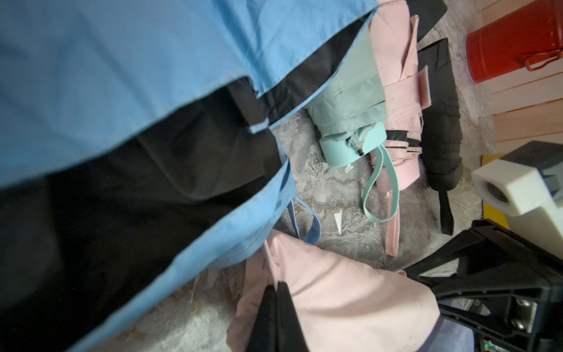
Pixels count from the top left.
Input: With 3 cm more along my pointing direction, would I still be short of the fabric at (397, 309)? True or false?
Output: False.
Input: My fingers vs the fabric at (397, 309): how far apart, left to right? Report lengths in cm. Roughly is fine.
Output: Lining my fingers up with the fabric at (397, 309) takes a sideways move of 8 cm right.
